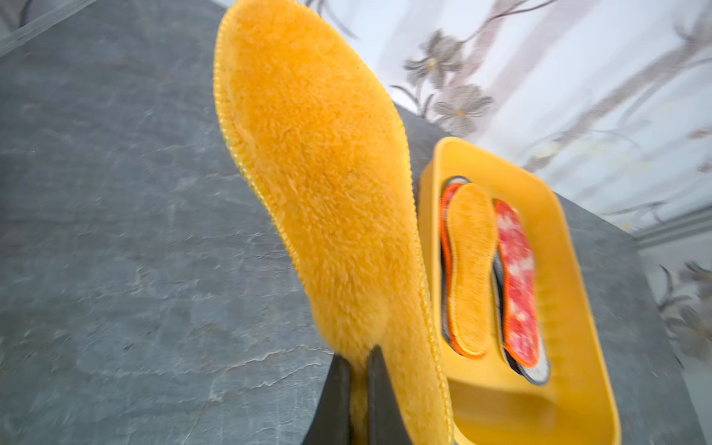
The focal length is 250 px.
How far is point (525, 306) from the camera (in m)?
0.334
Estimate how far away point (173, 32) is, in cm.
33.1
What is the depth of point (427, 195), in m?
0.328
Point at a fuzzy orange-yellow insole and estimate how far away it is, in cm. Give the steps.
Location: (471, 221)
Edge pixels: (469, 183), (474, 357)
Apparent size = sqrt((474 - 469)^2 + (357 - 183)^2) = 174 px
Actual size ≈ 22.7 cm
Distance from the camera = focal length * actual size / apparent size = 250 * 22.7 / 174 = 32.6 cm
